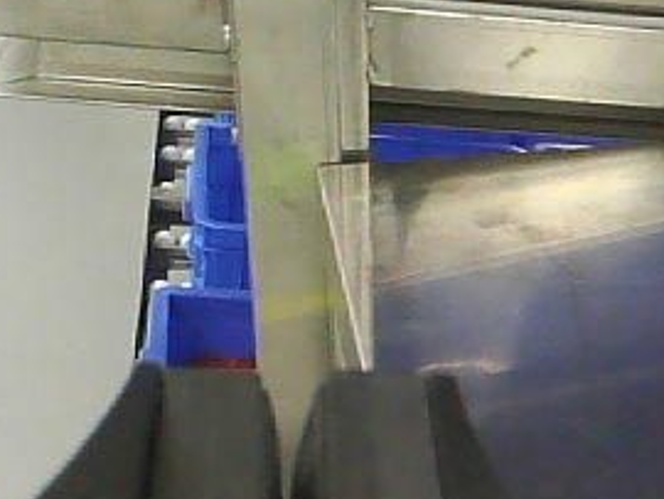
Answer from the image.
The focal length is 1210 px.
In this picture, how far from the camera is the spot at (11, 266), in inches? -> 81in
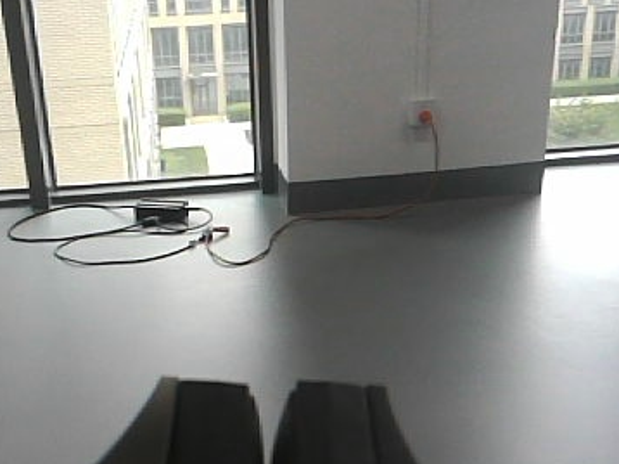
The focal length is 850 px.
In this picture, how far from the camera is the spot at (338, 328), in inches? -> 82in
